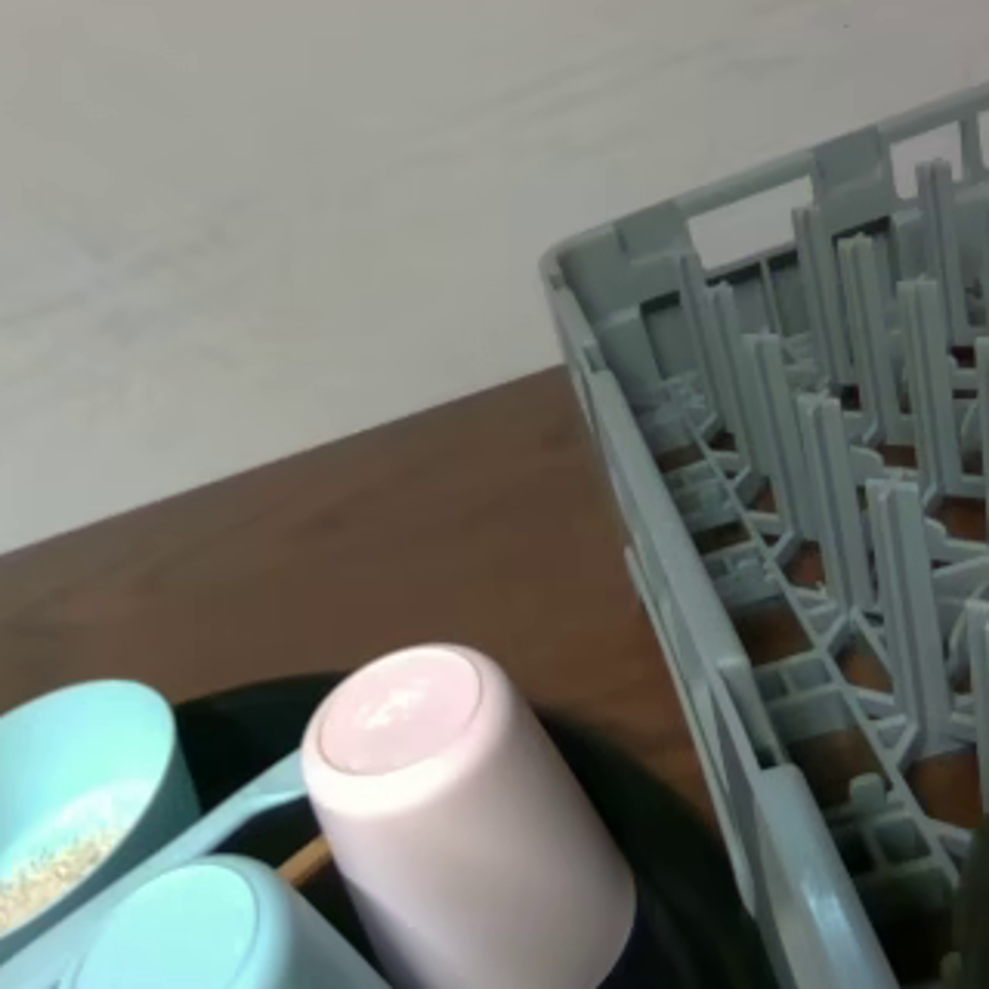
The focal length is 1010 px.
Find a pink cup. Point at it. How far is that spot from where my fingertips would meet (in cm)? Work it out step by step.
Where the fingertips would meet: pixel (446, 908), depth: about 9.5 cm
Pink cup: pixel (489, 879), depth: about 24.2 cm
Forward = object depth - fingertip depth = 24.2 - 9.5 = 14.7 cm
Right of the fingertips: about 1.0 cm
Down from the fingertips: about 4.7 cm
Distance = sqrt(forward^2 + right^2 + down^2) = sqrt(14.7^2 + 1.0^2 + 4.7^2) = 15.5 cm
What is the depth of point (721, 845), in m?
0.28
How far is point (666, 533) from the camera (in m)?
0.25
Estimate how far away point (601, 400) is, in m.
0.32
